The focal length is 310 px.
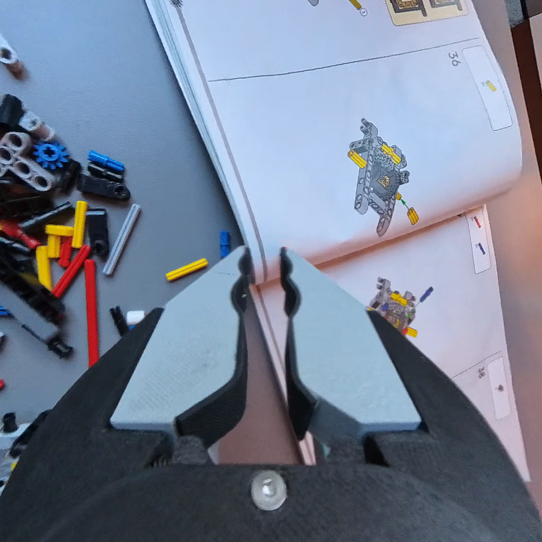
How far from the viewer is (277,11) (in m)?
0.170

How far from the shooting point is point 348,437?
0.063 metres

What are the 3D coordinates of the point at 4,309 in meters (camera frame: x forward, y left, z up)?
(0.142, 0.126, -0.019)

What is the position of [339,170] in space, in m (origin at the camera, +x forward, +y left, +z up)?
(0.172, -0.038, 0.055)

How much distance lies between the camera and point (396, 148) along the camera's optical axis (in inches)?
7.10

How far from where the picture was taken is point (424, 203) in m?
0.184

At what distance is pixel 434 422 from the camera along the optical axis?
0.064m

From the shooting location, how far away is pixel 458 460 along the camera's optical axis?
2.25 inches

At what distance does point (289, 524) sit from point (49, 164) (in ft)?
0.554

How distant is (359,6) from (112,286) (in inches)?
8.33

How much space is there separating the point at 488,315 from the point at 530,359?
0.263 feet

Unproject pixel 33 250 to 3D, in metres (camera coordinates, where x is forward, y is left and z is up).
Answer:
(0.146, 0.115, 0.009)

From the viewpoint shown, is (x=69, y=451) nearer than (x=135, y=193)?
Yes

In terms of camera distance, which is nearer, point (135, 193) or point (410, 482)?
point (410, 482)

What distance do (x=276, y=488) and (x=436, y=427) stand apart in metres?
0.036

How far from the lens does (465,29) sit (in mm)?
195

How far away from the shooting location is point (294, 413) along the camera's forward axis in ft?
0.253

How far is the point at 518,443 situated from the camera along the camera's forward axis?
0.891 feet

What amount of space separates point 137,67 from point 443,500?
0.655 feet

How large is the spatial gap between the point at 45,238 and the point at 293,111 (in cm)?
14.2
